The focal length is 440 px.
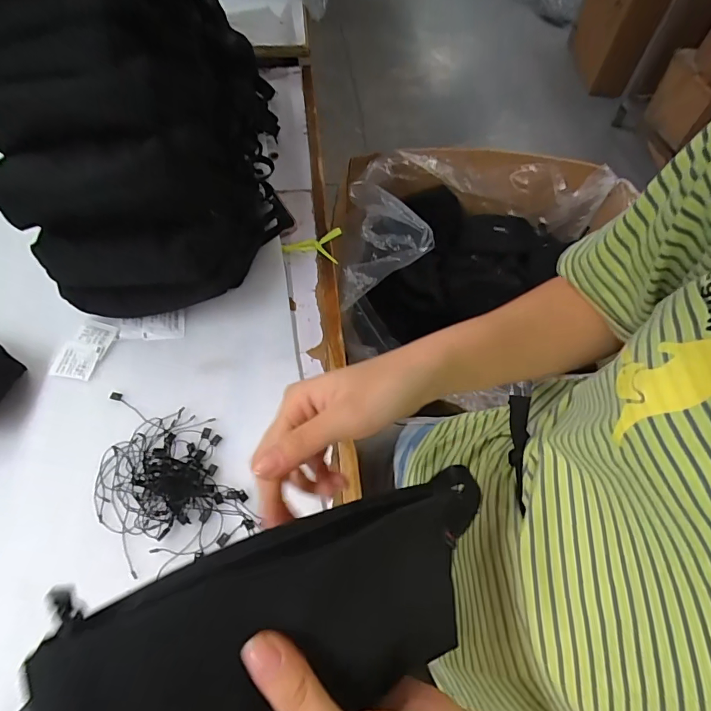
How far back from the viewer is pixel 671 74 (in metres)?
2.018

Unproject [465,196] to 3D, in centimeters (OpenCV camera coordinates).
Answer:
(25.4, -36.7, 100.7)

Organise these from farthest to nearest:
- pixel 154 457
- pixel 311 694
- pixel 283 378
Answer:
1. pixel 283 378
2. pixel 154 457
3. pixel 311 694

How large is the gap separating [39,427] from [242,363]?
0.198m

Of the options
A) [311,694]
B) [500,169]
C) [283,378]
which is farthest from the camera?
[500,169]

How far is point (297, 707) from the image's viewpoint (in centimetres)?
17.1

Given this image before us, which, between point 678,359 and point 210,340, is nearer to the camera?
point 678,359

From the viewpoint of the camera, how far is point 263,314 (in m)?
0.494

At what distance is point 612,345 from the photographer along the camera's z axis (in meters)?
0.368

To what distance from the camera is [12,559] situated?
36.0cm

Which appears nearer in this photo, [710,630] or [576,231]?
[710,630]

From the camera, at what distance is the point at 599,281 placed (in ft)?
1.030

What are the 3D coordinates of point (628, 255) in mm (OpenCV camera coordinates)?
(184, -67, 292)

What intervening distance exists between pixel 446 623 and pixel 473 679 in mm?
118

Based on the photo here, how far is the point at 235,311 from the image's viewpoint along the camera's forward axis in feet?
1.623

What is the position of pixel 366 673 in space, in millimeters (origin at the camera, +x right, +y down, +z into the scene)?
(5, 149, 204)

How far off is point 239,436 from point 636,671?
326 mm

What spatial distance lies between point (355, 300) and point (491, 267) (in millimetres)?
576

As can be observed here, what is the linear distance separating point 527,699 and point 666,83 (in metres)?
2.654

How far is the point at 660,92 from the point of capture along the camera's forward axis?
79.85 inches

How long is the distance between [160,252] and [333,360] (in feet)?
0.647

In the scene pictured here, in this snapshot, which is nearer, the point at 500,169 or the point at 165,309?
the point at 165,309

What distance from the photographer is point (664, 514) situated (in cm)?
21.7
